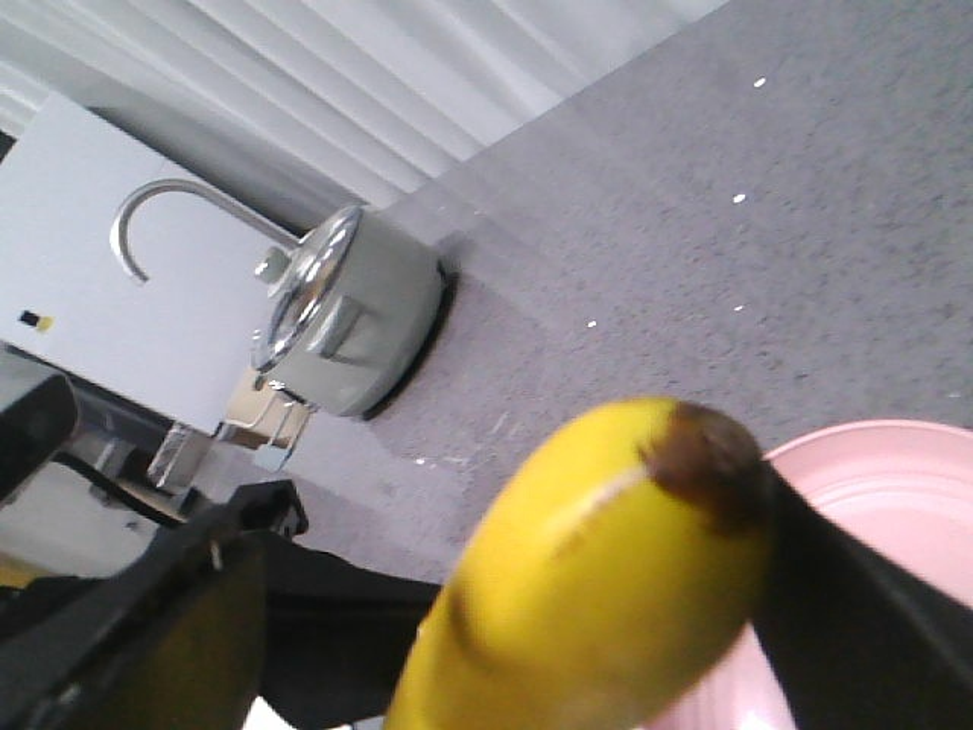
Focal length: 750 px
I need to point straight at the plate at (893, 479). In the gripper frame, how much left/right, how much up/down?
Right by 160 millimeters; down by 84 millimeters.
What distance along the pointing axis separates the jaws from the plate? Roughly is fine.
~167 millimeters.
